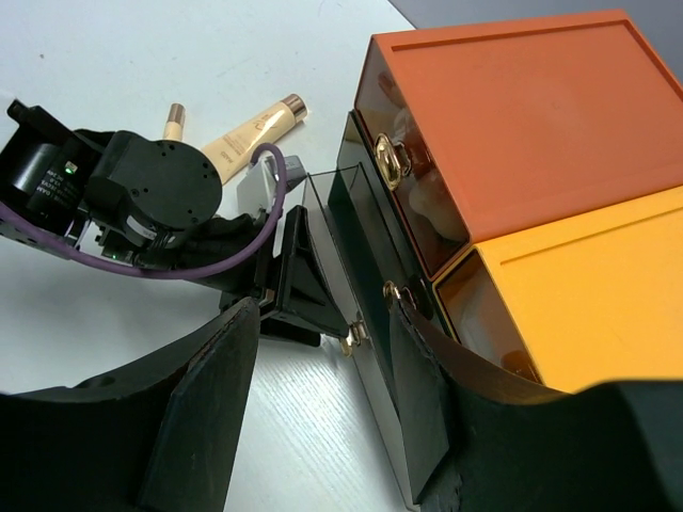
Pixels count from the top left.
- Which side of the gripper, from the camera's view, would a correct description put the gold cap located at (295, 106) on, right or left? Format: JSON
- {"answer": "left"}
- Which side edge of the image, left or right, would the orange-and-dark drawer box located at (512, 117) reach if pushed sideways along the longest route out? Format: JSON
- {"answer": "left"}
